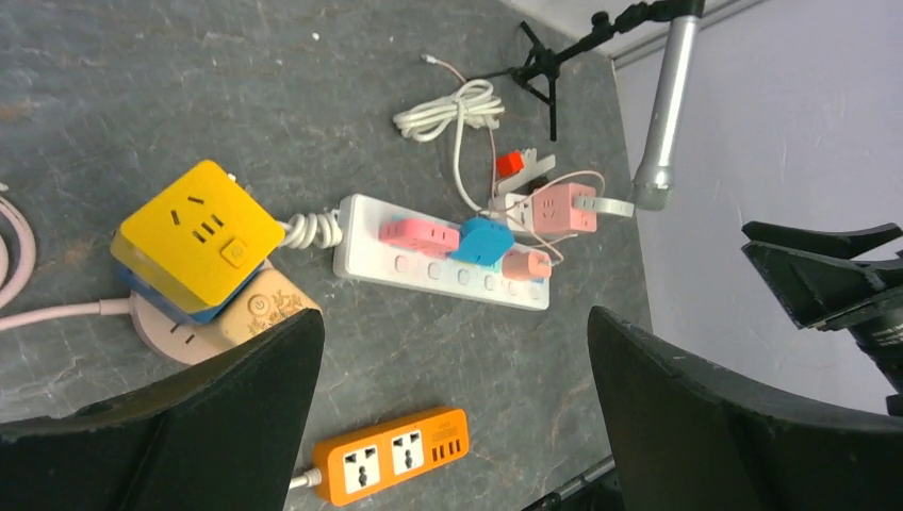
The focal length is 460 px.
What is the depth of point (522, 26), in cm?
70.5
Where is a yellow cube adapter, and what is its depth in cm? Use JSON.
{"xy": [201, 234], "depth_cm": 23.9}
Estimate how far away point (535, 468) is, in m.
0.598
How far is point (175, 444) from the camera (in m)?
0.070
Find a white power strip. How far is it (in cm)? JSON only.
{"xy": [371, 261], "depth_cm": 43.9}
